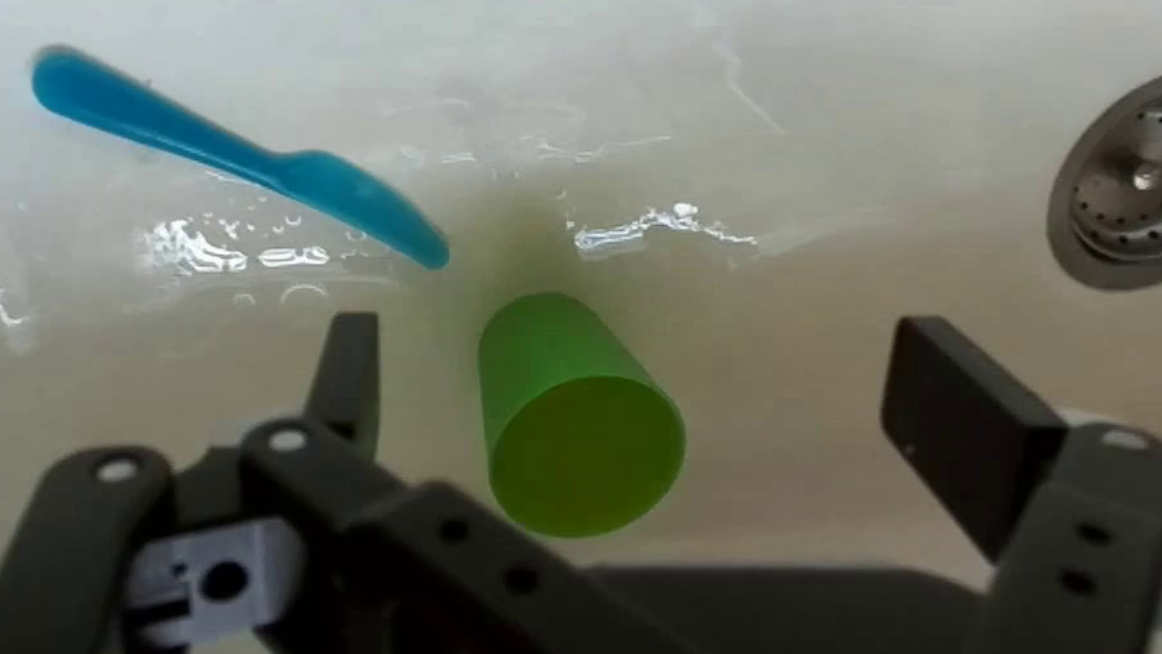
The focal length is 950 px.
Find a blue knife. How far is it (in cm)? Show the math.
Pixel: (243, 157)
Edges: (32, 67), (443, 237)
Size in pixels = √((443 − 32)² + (237 − 67)²) = 445 px
Actual size ≈ 17.0 cm
Depth = focal length × actual size / size in pixels = 950 × 17.0 / 445 = 36.3 cm
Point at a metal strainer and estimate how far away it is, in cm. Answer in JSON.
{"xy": [1153, 175], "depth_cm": 43.5}
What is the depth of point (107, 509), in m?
0.101
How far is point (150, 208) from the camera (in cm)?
37.8
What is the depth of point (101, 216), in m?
0.377
